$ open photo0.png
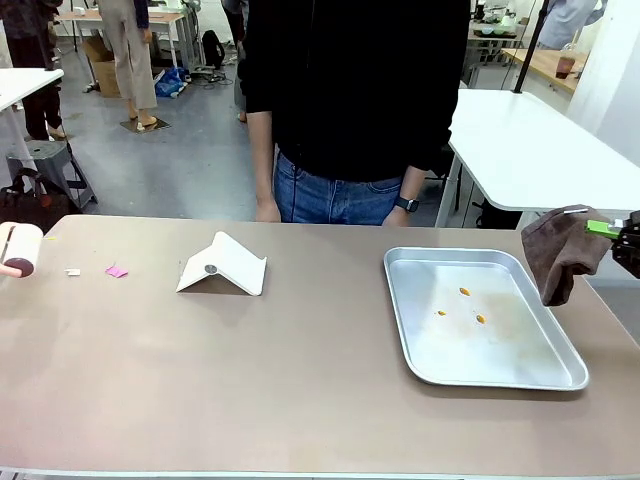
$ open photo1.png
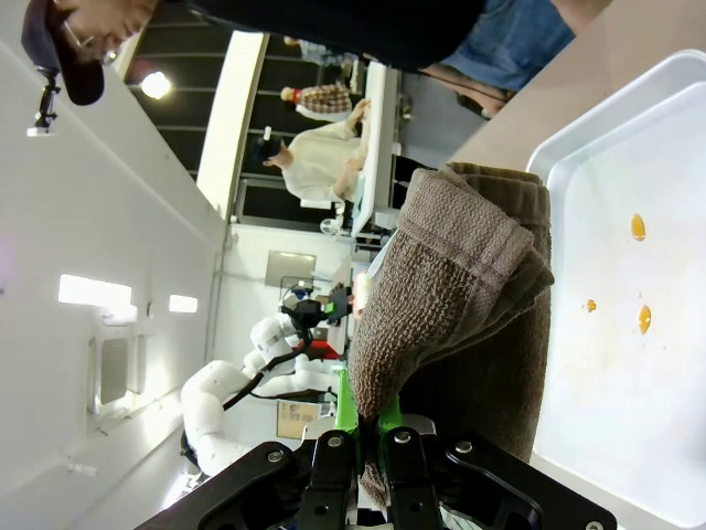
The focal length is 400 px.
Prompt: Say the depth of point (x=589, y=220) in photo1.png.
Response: about 0.3 m

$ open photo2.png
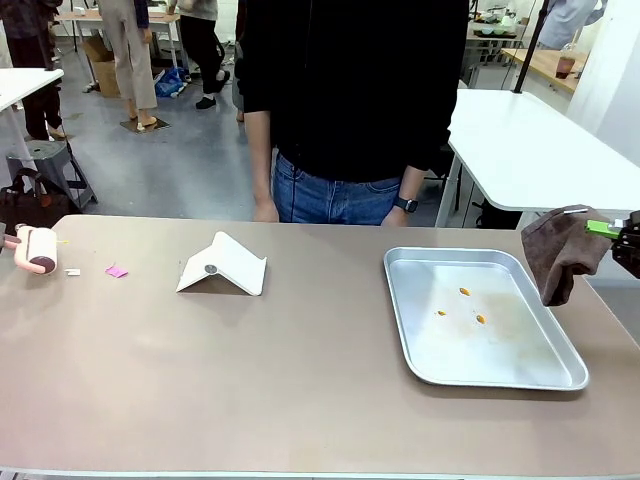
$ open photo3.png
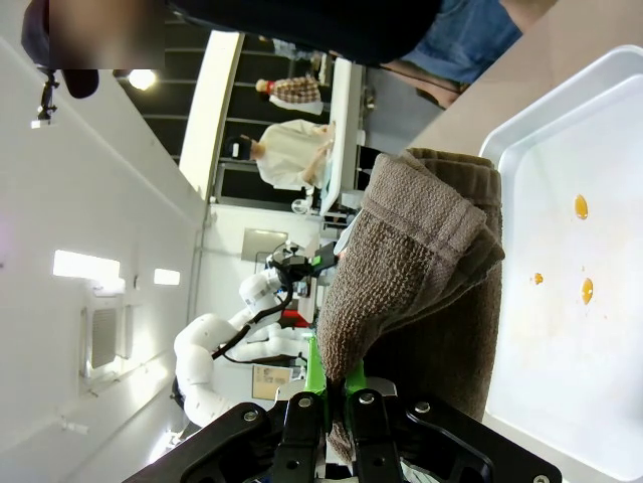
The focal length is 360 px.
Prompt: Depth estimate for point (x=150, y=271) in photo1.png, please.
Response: about 3.3 m

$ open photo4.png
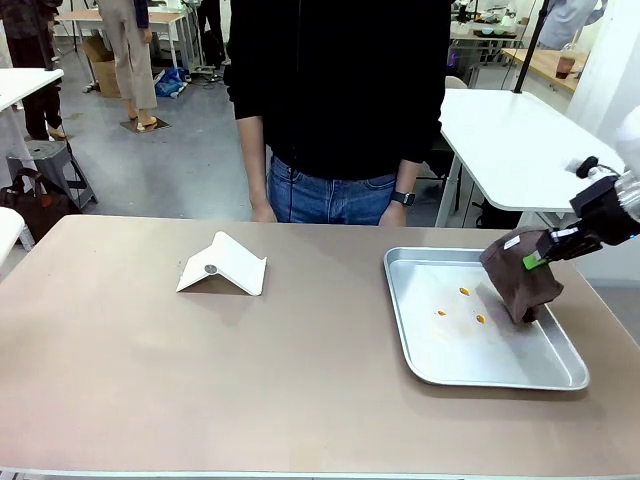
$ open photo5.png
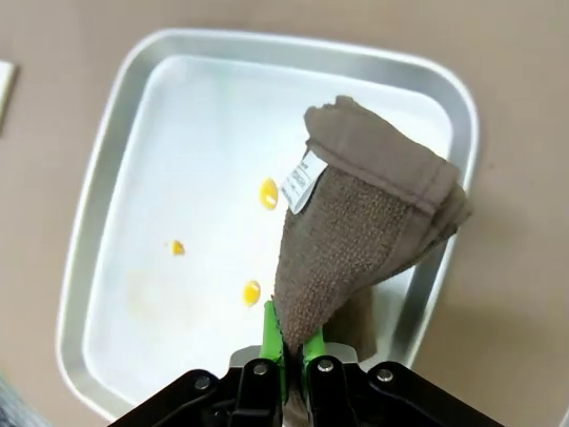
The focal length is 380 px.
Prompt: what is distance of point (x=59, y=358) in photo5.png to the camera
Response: about 0.3 m

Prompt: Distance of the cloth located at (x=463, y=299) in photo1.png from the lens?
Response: about 0.1 m

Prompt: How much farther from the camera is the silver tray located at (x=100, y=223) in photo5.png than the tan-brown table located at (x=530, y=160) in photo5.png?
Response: about 0.1 m

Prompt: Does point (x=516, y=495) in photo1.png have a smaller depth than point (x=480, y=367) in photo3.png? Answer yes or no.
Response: yes

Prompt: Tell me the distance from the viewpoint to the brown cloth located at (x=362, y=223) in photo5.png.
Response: about 0.1 m

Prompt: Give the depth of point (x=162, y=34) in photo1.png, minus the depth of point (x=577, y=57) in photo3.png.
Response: 4.8 m

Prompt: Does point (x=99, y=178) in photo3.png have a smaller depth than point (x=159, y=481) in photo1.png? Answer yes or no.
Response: yes

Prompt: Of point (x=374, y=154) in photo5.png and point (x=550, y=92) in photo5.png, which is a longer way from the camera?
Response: point (x=550, y=92) in photo5.png

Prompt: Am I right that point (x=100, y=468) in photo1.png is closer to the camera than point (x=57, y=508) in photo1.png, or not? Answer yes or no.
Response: no

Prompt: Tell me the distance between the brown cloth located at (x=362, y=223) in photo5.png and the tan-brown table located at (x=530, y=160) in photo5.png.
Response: about 0.2 m

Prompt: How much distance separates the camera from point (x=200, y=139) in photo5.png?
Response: about 0.3 m

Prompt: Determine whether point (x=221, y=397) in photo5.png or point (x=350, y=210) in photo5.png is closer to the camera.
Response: point (x=221, y=397) in photo5.png

